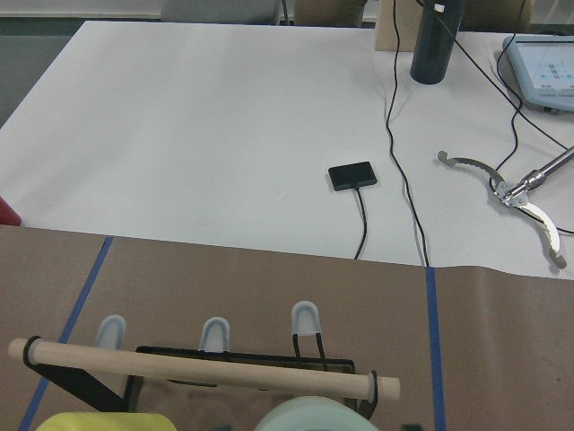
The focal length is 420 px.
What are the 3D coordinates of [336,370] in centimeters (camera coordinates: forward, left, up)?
(42.4, -5.1, -15.6)

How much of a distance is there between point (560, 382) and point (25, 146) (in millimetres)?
912

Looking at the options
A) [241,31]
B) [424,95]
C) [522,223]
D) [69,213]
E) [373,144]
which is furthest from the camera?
[241,31]

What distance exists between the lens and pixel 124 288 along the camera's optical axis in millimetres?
494

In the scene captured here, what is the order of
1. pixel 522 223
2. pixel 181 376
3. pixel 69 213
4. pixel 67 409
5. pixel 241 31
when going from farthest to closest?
pixel 241 31, pixel 69 213, pixel 522 223, pixel 67 409, pixel 181 376

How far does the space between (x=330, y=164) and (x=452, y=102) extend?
0.291 meters

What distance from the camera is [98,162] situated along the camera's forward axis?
0.762 m

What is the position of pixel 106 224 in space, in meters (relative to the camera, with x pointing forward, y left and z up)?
(0.678, 0.294, -0.012)

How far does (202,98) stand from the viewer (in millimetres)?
860

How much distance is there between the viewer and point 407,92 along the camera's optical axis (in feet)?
2.759

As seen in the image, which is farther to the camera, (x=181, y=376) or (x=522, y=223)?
(x=522, y=223)

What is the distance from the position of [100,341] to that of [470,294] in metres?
0.378

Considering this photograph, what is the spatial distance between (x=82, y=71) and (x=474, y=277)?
90.9 cm

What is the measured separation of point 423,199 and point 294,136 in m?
0.262

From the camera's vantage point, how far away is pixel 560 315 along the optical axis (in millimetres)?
447

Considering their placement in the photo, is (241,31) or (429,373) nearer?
(429,373)

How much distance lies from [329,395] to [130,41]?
998 millimetres

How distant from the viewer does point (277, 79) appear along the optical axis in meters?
0.886

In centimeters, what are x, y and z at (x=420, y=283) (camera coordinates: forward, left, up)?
(47.7, -15.3, -7.6)

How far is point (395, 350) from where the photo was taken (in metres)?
0.436

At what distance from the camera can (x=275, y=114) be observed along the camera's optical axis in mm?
819

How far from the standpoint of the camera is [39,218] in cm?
69.0

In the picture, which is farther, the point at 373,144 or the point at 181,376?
the point at 373,144
